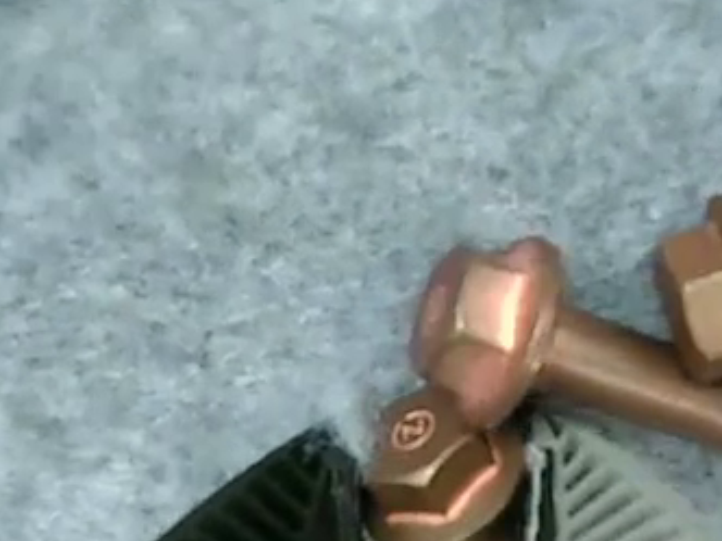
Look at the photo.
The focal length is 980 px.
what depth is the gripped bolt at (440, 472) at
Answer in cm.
Roughly 10.6 centimetres.
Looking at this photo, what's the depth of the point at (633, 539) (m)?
Approximately 0.097 metres.
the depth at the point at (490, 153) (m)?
It's about 0.102 metres away.
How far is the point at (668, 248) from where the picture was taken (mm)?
About 101 millimetres.
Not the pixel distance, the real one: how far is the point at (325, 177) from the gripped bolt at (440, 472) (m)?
Roughly 0.034 metres in a straight line.
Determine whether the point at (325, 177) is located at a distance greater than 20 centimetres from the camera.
No
